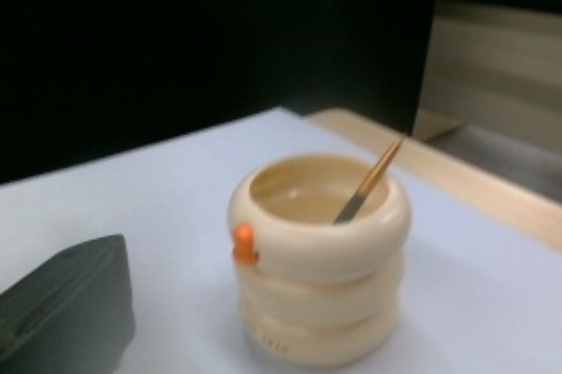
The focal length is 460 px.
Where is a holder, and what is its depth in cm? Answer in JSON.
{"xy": [319, 259], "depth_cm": 21.9}
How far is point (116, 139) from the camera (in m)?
0.846
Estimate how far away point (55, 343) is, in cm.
5.9
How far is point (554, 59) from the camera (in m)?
1.309
